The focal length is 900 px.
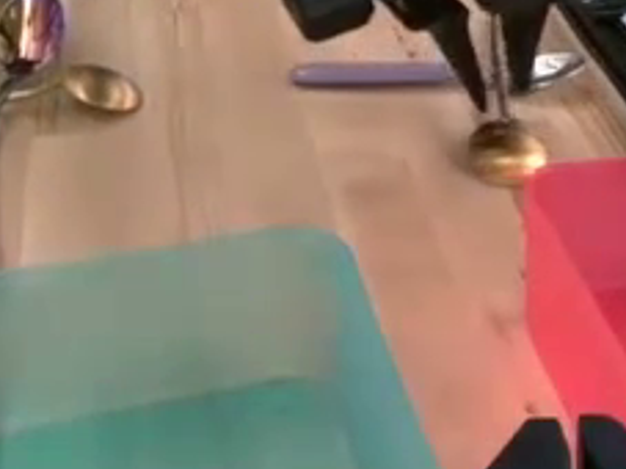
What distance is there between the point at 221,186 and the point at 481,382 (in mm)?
166

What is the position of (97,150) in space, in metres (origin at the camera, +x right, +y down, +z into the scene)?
(-0.101, -0.040, 0.470)

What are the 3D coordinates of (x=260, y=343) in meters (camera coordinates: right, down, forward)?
(-0.017, 0.039, 0.326)

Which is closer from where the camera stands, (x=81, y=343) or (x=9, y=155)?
(x=81, y=343)

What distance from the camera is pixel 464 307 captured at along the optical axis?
1.254 feet

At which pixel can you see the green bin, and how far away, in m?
(28, 467), 0.325 m

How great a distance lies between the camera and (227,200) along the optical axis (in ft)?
1.441

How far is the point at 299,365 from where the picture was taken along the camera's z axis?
1.094 ft

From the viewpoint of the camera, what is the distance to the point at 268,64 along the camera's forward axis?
0.533 meters

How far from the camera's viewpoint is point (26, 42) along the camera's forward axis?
0.506m

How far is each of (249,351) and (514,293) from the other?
0.421 ft

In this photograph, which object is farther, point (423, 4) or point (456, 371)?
point (423, 4)

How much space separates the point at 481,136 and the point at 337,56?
4.43 inches

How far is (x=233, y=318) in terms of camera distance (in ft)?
1.043

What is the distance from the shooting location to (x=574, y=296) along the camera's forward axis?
0.983ft

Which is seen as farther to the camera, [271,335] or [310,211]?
[310,211]

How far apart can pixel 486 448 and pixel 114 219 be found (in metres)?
0.201

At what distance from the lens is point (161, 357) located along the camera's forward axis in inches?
12.50
